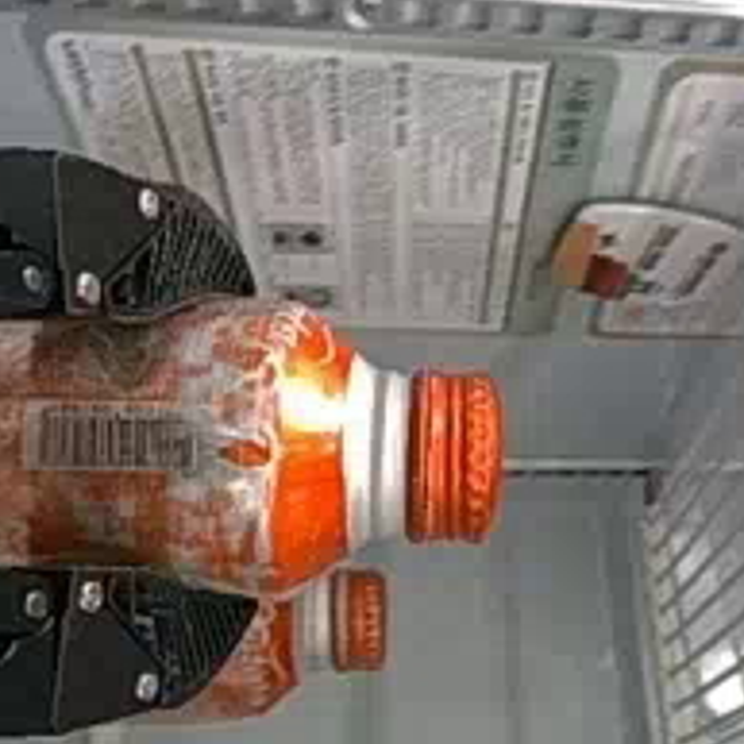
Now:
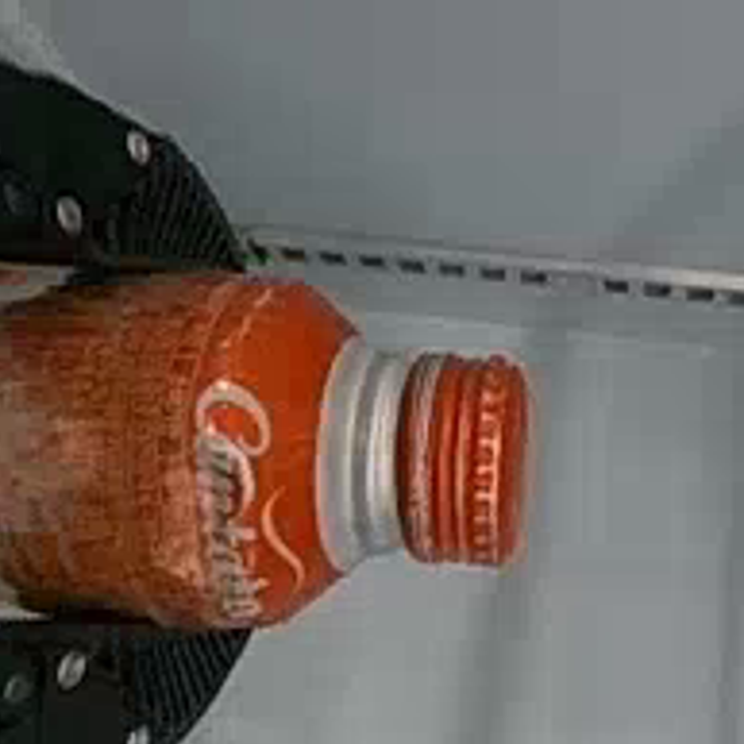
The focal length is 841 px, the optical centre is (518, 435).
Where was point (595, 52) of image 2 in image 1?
[394, 365]
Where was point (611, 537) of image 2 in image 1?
[430, 630]
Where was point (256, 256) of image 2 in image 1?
hidden
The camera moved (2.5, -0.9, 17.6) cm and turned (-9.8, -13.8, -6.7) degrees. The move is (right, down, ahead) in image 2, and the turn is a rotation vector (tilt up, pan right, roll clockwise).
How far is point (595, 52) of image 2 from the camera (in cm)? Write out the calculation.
Same point in image 1: (394, 365)
Lens distortion: small
Corrected for the turn = (394, 365) rotated by (9.8, 13.8, 6.7) degrees = (615, 214)
Parallax in y = 214 - 52 = 162 px
Pixels from centre = 214 - 435 = -221 px
Depth = (focal length · move down - pixels from centre · move ahead) / parallax = (841 · (-0.9) - (-221) · 17.6) / 162 = (-756.9 - (-3889.6)) / 162 = 3132.7 / 162 = 19.3 cm
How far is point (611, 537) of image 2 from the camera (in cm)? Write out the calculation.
Same point in image 1: (430, 630)
Lens distortion: small
Corrected for the turn = (430, 630) rotated by (9.8, 13.8, 6.7) degrees = (620, 483)
Parallax in y = 483 - 537 = -54 px
Pixels from centre = 483 - 435 = 48 px
Depth = (focal length · move down - pixels from centre · move ahead) / parallax = (841 · (-0.9) - 48 · 17.6) / (-54) = (-756.9 - 844.8) / (-54) = -1601.7 / (-54) = 29.7 cm
